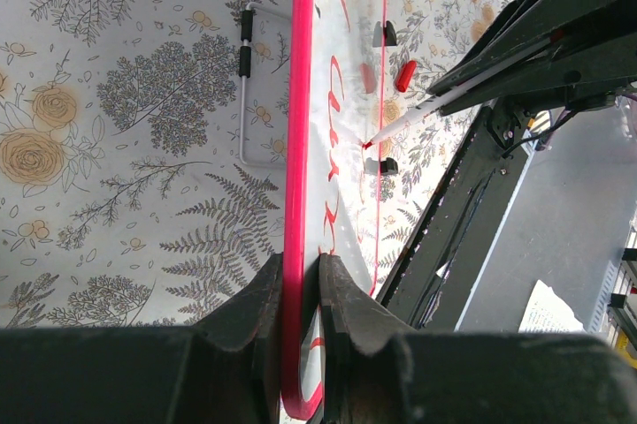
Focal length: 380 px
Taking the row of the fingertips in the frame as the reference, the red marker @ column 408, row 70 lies above it.
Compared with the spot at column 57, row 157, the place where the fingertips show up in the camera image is lower.
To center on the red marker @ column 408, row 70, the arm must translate right.
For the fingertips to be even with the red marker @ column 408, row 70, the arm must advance 34.4cm.
